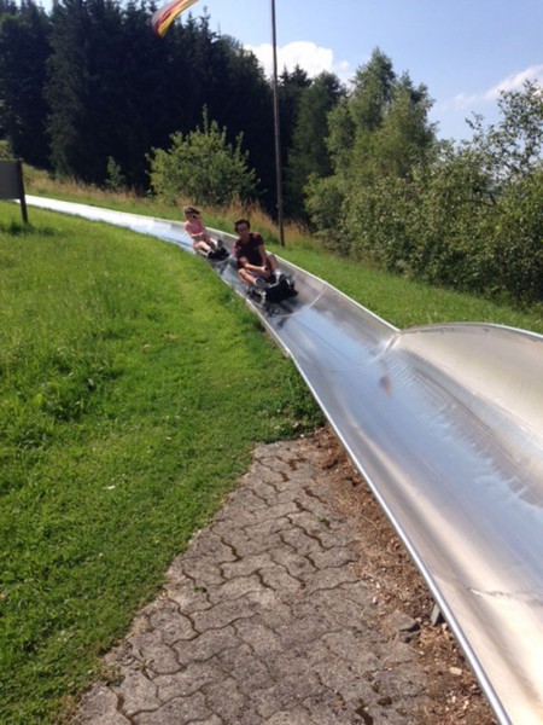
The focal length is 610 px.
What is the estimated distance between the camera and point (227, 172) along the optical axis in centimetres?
2002

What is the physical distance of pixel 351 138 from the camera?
123 feet

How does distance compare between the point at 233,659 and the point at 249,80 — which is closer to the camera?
the point at 233,659

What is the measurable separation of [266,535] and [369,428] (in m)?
1.29

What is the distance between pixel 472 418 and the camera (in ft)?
12.4

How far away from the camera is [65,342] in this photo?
206 inches

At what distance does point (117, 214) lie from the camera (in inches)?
623

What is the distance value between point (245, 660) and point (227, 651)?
0.09m

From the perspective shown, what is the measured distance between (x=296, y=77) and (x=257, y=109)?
12.8 meters

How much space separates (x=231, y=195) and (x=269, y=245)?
7.86 metres

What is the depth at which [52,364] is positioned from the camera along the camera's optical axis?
4863mm

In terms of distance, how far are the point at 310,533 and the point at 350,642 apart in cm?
75

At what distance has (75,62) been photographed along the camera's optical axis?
116 feet

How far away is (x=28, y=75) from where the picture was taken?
40844mm

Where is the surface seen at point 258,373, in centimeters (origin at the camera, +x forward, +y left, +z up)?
(508, 11, -10)

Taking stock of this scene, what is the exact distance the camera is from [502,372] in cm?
377

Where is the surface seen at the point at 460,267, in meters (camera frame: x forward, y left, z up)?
(13.71, -4.26, 2.14)

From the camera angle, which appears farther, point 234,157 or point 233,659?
point 234,157

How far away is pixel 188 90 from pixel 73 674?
41.6 metres

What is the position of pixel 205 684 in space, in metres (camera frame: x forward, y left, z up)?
(2.13, 0.23, -1.12)

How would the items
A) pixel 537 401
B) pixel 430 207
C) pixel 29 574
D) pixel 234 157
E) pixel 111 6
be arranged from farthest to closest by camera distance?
1. pixel 111 6
2. pixel 234 157
3. pixel 430 207
4. pixel 537 401
5. pixel 29 574

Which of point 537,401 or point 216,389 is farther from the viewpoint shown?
point 216,389

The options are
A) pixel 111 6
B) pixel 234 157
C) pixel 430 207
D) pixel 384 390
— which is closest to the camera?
pixel 384 390
